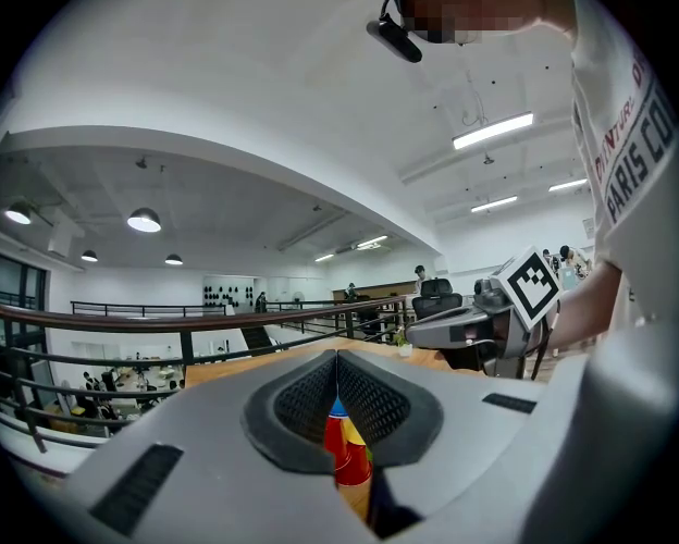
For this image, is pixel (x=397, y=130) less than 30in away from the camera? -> No
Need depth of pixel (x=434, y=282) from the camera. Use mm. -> 1572
